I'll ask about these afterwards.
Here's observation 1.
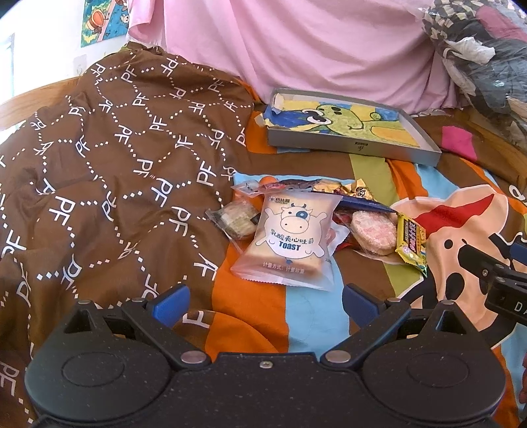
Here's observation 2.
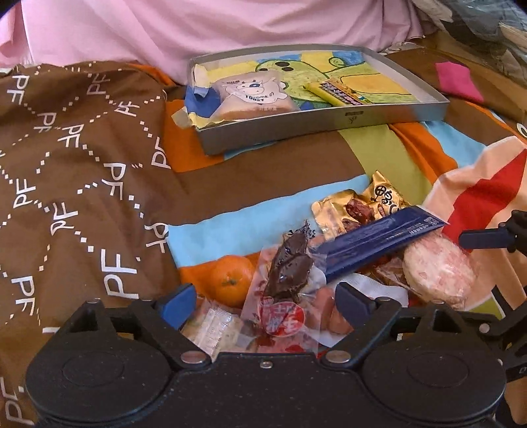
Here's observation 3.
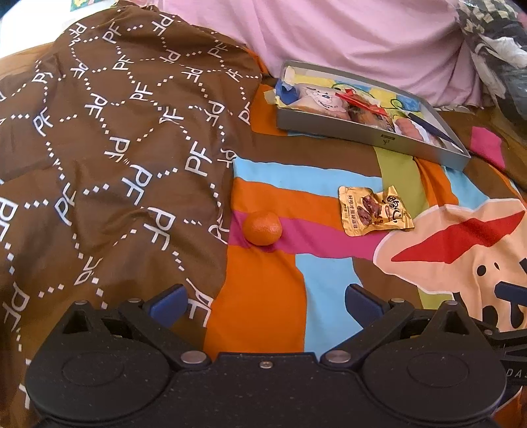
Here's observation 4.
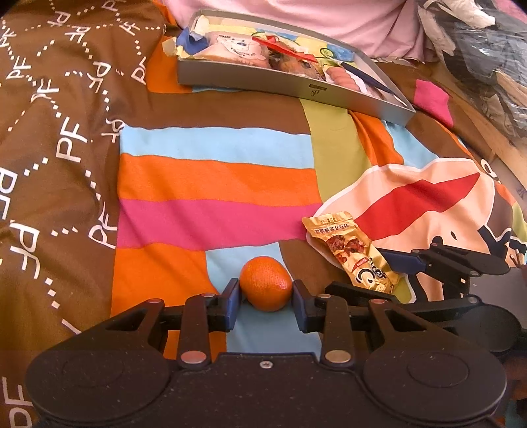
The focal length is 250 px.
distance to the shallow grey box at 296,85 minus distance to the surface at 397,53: -18.2 centimeters
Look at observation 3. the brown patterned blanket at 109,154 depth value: 21.9 centimeters
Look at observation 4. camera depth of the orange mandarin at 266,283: 13.3 centimeters
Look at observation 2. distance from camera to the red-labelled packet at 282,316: 14.6 centimeters
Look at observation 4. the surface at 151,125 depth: 21.4 centimeters
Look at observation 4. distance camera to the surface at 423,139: 32.7 centimeters
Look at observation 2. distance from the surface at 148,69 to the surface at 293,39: 27.3 centimeters
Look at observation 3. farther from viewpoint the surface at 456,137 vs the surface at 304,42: the surface at 304,42
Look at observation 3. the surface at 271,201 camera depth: 26.4 centimeters
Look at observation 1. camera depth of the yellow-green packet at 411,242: 28.3 centimeters
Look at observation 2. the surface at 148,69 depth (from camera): 29.0 centimeters
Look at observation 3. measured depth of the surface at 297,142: 33.9 centimeters
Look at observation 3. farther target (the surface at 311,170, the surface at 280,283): the surface at 311,170
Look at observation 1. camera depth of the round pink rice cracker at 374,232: 29.6 centimeters
